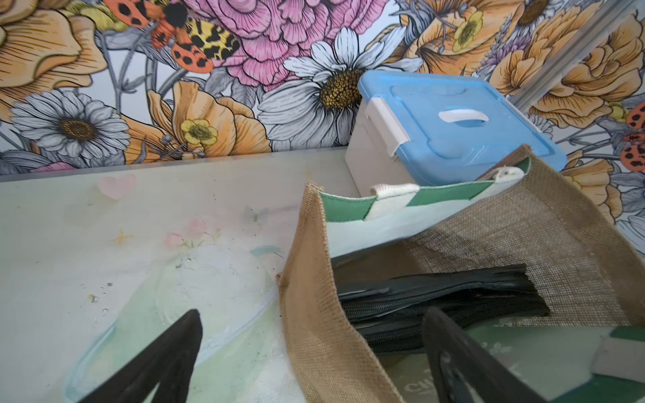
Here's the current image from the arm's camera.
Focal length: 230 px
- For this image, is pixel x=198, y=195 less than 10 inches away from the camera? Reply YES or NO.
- NO
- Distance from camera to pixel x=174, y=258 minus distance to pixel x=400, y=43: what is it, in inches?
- about -3.5 inches
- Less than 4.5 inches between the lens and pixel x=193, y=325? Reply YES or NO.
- YES
